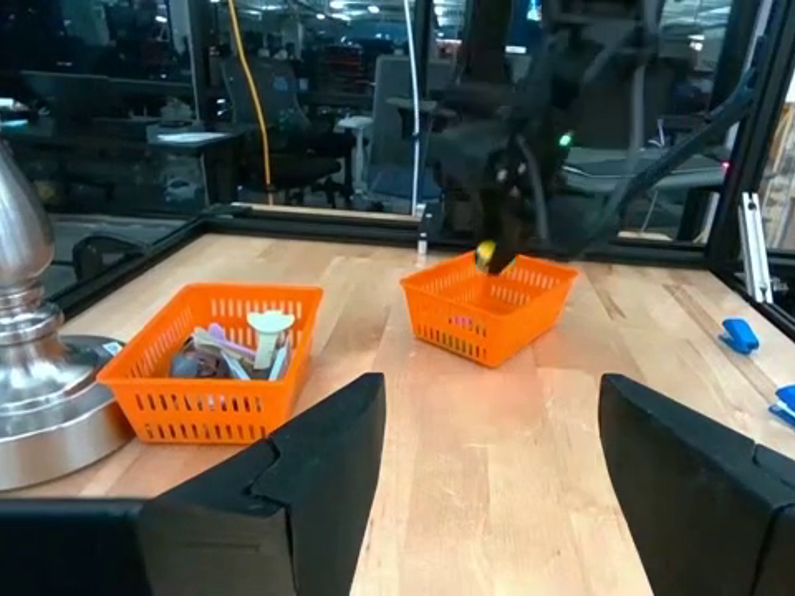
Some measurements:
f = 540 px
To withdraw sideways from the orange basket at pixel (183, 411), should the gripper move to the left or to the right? right
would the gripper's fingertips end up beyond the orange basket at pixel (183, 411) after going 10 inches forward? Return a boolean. true
